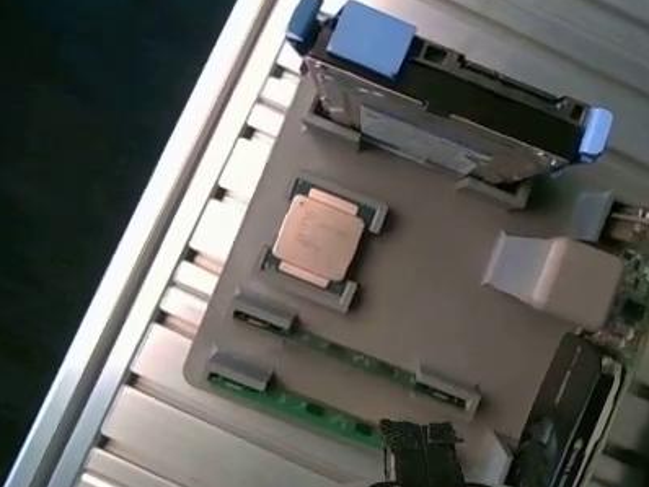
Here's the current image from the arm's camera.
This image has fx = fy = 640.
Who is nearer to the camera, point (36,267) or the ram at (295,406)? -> the ram at (295,406)
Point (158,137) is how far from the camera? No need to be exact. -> 126 centimetres
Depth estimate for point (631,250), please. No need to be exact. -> 32 centimetres
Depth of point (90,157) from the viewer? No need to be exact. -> 127 centimetres
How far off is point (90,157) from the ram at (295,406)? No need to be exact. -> 104 centimetres
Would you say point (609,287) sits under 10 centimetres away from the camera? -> no
